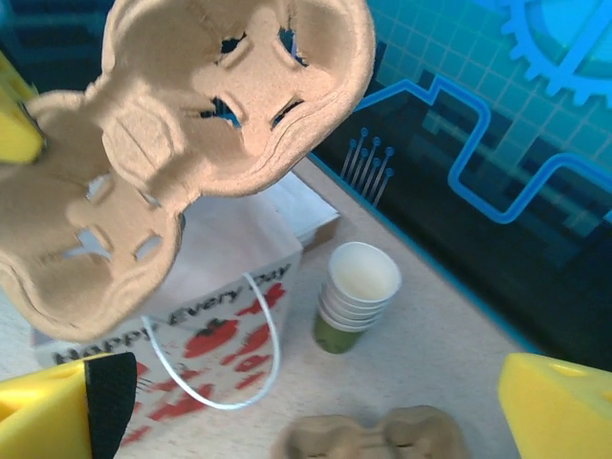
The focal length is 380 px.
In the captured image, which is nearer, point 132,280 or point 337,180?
point 132,280

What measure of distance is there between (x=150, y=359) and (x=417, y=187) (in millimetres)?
569

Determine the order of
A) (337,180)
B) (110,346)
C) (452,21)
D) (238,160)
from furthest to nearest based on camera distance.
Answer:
1. (337,180)
2. (452,21)
3. (110,346)
4. (238,160)

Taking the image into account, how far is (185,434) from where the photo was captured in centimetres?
44.7

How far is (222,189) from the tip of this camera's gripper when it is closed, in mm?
89

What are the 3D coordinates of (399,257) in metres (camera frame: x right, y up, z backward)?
(0.177, -0.047, -0.721)

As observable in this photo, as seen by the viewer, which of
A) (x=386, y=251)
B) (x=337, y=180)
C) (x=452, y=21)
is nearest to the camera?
(x=452, y=21)

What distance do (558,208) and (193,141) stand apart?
0.562 m

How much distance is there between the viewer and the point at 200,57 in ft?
0.605

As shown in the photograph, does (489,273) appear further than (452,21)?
Yes

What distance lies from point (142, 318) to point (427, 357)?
46.3 cm

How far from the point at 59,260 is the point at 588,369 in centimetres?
22.3

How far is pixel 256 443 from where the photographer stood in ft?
1.496

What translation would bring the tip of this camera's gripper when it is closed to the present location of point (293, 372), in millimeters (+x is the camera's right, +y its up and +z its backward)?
(-22, -161, -433)

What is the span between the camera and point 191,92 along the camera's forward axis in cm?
18.7

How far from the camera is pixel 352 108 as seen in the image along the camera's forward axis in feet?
0.483

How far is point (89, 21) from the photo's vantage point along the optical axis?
655 mm

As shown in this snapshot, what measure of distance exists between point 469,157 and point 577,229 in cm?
19.0

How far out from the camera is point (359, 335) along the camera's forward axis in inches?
19.67

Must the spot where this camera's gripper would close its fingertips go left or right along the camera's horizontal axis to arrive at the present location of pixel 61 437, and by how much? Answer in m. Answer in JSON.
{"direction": "left", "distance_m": 0.047}

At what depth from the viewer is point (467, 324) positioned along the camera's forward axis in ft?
2.101

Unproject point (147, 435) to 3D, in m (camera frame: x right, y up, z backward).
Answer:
(-0.189, -0.240, -0.439)

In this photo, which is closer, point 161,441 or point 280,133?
point 280,133

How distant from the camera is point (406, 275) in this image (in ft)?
2.268

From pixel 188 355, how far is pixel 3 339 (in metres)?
0.323

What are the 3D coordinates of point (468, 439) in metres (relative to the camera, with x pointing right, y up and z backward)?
(0.219, -0.281, -0.506)

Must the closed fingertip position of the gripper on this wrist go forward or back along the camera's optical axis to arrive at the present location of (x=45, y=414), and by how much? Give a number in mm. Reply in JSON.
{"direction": "back", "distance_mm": 28}
